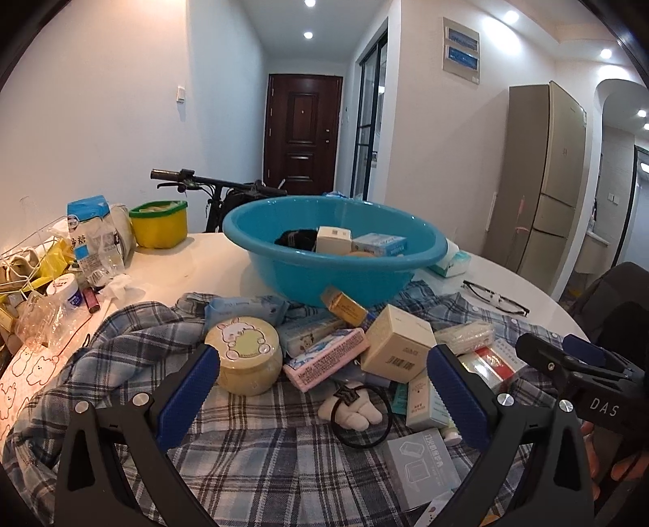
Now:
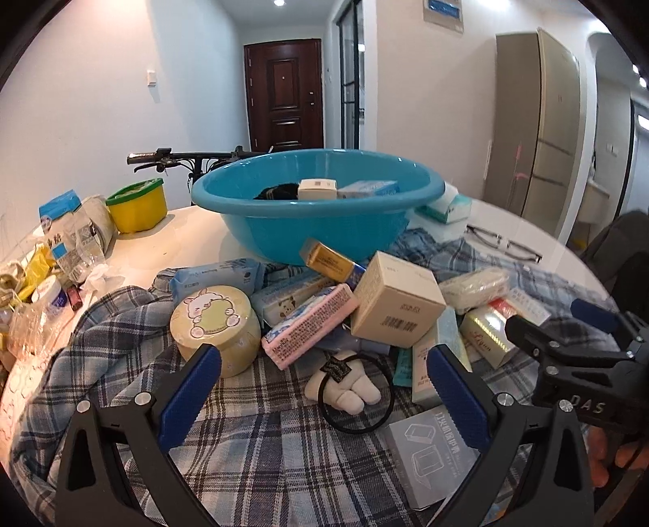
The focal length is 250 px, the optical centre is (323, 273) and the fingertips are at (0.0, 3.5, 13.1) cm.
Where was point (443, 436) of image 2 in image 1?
[430, 453]
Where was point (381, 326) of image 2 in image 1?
[385, 364]
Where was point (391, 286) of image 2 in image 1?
[397, 333]
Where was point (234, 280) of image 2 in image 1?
[261, 313]
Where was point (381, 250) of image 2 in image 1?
[390, 303]
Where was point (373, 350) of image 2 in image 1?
[376, 383]
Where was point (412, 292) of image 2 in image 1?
[413, 339]
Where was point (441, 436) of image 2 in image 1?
[429, 452]
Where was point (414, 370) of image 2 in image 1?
[409, 401]
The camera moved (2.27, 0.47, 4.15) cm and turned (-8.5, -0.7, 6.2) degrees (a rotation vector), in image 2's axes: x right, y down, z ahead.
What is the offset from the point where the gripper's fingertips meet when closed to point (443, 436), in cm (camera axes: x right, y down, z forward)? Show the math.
In image 1: (430, 453)
Lens distortion: too large to triangulate
Depth by eye ≈ 11.8 cm
Right of the camera ≈ 7.5 cm
Down from the camera ≈ 10.2 cm
From the fingertips = (right, down, depth) - fingertips = (7.5, 10.2, 11.8) - (0.0, 3.5, 13.1) = (7.5, 6.7, -1.3) cm
Is that point where the fingertips would close? no
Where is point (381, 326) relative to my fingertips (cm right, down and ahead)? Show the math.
In image 1: (385, 364)
Lens distortion: too large to triangulate
Depth by eye ≈ 16.5 cm
Right of the camera ≈ 3.9 cm
Down from the camera ≈ 3.7 cm
From the fingertips = (right, down, depth) - fingertips = (3.9, 3.7, 16.5) - (0.0, 3.5, 13.1) = (3.9, 0.2, 3.4) cm
Is that point where the fingertips would close? no
